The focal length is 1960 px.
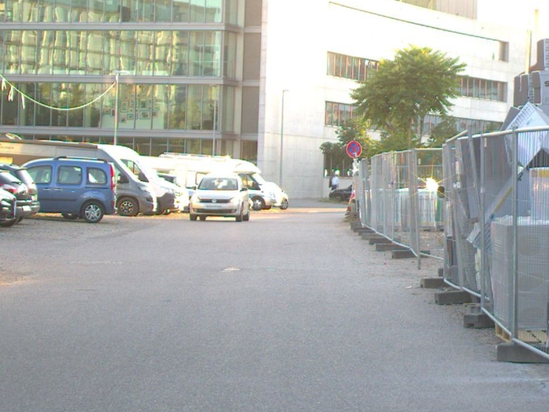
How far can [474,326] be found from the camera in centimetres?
2219

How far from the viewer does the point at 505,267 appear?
64.3 feet

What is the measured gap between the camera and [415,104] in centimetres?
7043

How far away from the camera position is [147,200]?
2764 inches

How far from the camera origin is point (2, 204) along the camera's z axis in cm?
4496
